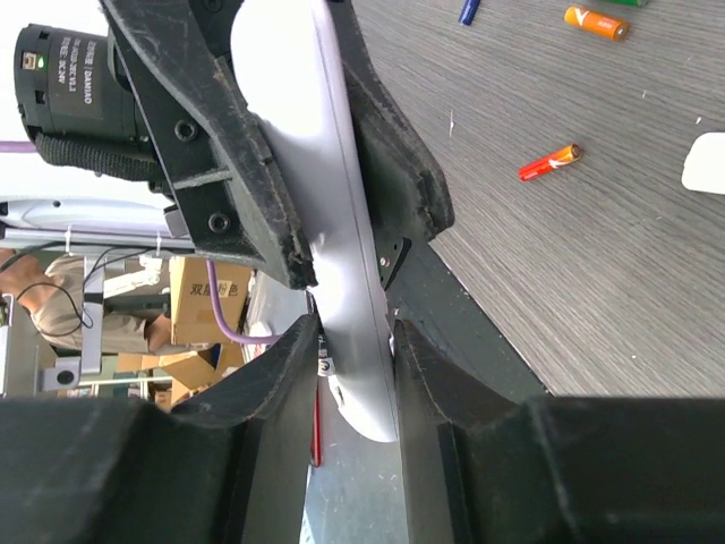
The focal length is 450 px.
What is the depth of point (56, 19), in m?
0.53
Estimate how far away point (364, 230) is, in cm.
10.3
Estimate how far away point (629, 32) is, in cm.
24.6
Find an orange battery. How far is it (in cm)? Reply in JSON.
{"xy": [568, 155], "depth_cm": 26.9}
